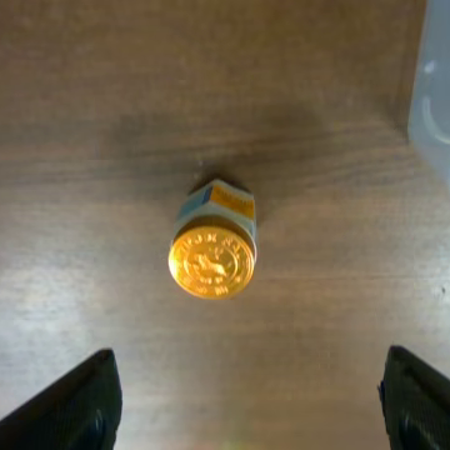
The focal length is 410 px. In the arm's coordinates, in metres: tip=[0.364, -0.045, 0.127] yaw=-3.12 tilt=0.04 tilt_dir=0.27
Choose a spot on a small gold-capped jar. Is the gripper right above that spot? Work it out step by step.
Small gold-capped jar: at (213, 248)
Where the gripper would land: (265, 171)
Gap right in the image ≈ -0.022 m
Gap up in the image ≈ -0.018 m
Image right, in the arm's axes = (cos(yaw), sin(yaw)) = (cos(-3.12), sin(-3.12)) = (-1.000, -0.022)
Image up, in the arm's axes = (-sin(yaw), cos(yaw)) = (0.022, -1.000)
Move = gap right × image right + gap up × image up = -0.022 × (-1.000, -0.022) + (-0.018) × (0.022, -1.000) = (0.022, 0.018) m
Goal = tip + move = (0.364, -0.045) + (0.022, 0.018) = (0.386, -0.027) m
Length of the move = √(0.022² + 0.018²) = 0.028 m
Lined up (within 0.02 m)? 0.028 ≥ 0.02, so no
